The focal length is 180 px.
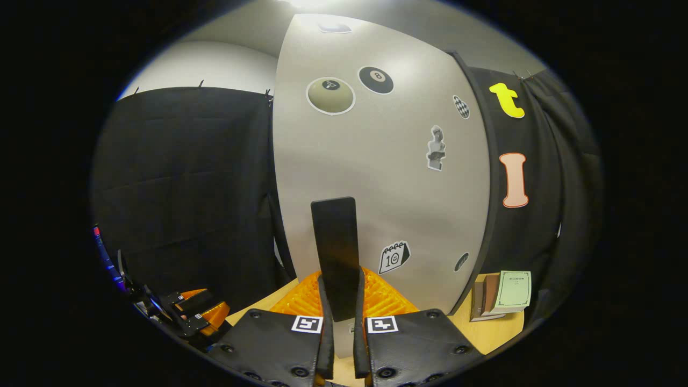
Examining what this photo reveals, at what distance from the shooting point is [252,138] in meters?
0.453

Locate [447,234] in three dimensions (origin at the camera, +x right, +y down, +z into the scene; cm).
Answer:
(11.7, 4.7, 16.7)

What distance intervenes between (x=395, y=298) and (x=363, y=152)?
0.118m

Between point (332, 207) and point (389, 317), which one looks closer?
point (389, 317)

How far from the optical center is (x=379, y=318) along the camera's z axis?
6.3cm

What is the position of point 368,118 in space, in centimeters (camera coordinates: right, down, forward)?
(1.9, -7.3, 12.5)

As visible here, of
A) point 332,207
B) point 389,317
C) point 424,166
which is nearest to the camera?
point 389,317

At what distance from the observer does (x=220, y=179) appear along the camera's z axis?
0.408 meters

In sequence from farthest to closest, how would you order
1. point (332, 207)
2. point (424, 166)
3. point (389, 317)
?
point (424, 166)
point (332, 207)
point (389, 317)

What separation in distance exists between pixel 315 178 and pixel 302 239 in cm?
5.2

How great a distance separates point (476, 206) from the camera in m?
0.171

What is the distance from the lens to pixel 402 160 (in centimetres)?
13.8

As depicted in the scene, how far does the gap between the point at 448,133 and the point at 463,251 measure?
0.563 ft

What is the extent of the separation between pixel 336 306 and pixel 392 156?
15.0 cm

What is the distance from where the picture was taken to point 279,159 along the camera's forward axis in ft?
0.361

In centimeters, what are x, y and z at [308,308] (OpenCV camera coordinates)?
(-2.1, 7.2, 7.7)

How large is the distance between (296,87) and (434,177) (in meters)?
0.152

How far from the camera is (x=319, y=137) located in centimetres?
11.6

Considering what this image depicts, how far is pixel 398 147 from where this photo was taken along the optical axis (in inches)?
5.31

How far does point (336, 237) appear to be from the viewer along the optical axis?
10.7cm

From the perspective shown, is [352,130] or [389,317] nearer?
[389,317]

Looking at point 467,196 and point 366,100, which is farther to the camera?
point 467,196

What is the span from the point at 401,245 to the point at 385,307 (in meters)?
0.080
